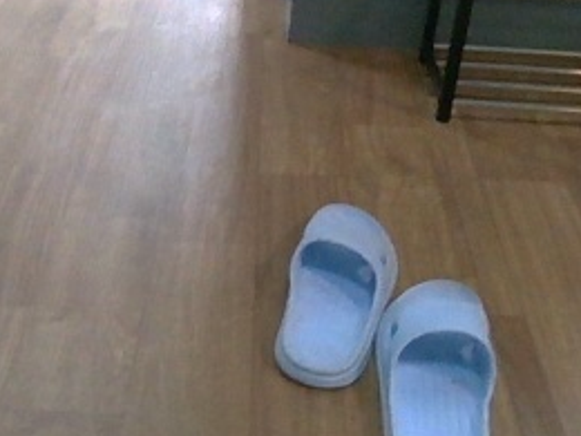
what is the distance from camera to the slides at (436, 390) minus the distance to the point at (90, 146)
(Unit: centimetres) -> -35
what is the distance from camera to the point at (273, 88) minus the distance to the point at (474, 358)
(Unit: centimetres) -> 48
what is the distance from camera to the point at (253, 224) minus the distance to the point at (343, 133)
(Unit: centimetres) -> -18
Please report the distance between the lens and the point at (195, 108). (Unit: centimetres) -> 121
